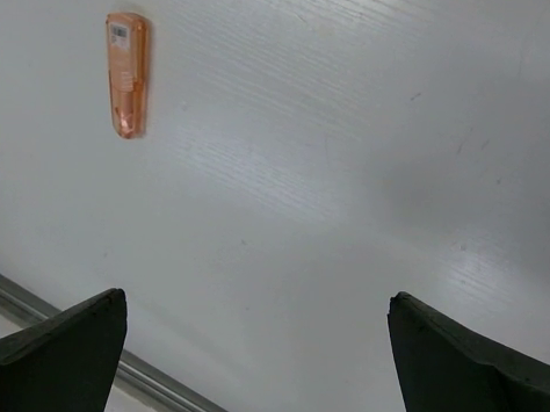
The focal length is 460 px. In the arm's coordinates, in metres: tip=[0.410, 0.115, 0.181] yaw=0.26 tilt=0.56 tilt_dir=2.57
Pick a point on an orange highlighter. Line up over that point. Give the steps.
Orange highlighter: pixel (128, 30)
Going straight down, the gripper lands at: (367, 163)
Offset right in the picture ~ -0.159 m
Offset up in the picture ~ 0.073 m
Picture right, in the arm's axes = (cos(yaw), sin(yaw)) = (cos(0.26), sin(0.26)) = (0.966, 0.257)
Picture up, in the arm's axes = (-sin(yaw), cos(yaw)) = (-0.257, 0.966)
Move = offset right * picture right + offset up * picture up = -0.159 * (0.966, 0.257) + 0.073 * (-0.257, 0.966) = (-0.172, 0.030) m
New position = tip + move = (0.410, 0.115) + (-0.172, 0.030) = (0.238, 0.145) m
Length of the move = sqrt((-0.172)**2 + 0.030**2) = 0.175 m
Already lined up (within 0.02 m)? 0.175 >= 0.02, so no
